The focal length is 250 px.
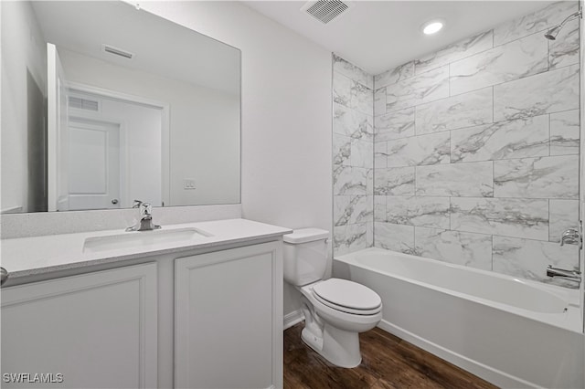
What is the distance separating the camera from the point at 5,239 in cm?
104

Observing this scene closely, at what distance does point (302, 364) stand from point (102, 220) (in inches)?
57.5

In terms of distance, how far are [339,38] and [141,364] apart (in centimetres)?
251

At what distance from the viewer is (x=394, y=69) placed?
2656 millimetres

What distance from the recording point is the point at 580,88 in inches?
61.6

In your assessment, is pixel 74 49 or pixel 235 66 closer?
pixel 74 49

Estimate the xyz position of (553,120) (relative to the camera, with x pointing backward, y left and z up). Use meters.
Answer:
(-1.74, -1.81, 0.51)

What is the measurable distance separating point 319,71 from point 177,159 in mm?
1508

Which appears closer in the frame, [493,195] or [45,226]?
[45,226]

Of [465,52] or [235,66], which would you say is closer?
[235,66]

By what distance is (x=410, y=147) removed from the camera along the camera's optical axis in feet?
8.26

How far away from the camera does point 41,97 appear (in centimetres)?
113

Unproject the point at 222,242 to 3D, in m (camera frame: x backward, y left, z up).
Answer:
(-1.06, 0.29, -0.20)

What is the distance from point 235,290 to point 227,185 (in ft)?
2.57

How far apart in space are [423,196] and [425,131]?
0.63 metres

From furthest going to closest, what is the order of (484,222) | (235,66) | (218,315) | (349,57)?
(349,57), (484,222), (235,66), (218,315)

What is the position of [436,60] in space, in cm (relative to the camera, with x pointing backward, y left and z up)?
(-233, -134, 124)

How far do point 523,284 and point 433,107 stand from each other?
160cm

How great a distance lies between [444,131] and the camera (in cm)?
227

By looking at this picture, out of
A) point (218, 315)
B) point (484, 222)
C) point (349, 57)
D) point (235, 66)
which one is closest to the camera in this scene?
point (218, 315)

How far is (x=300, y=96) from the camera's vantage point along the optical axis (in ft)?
6.98

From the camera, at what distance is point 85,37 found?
4.09 ft

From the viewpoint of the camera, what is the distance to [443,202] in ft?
7.50
